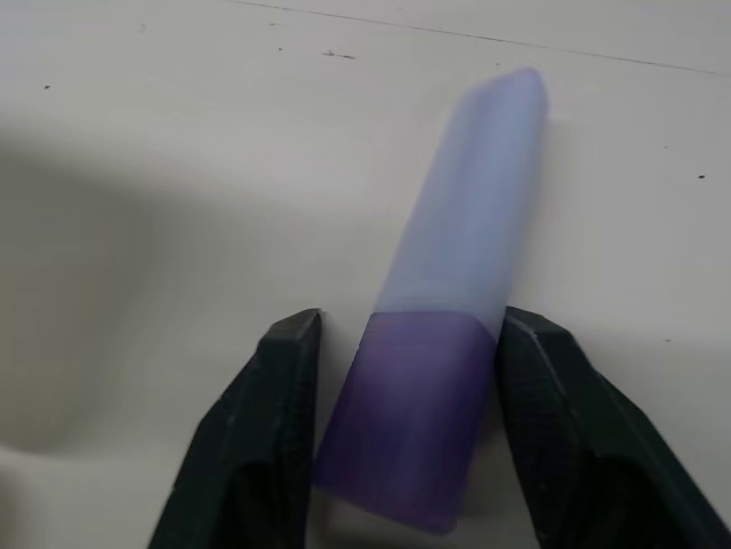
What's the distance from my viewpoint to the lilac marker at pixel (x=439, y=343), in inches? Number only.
3.2
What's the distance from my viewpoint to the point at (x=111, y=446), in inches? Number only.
3.5
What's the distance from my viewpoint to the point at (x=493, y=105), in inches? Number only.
4.4
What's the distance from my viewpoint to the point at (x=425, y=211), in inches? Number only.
4.1
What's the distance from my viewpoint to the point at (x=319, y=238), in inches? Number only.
4.4
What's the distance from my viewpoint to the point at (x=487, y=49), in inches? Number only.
5.8
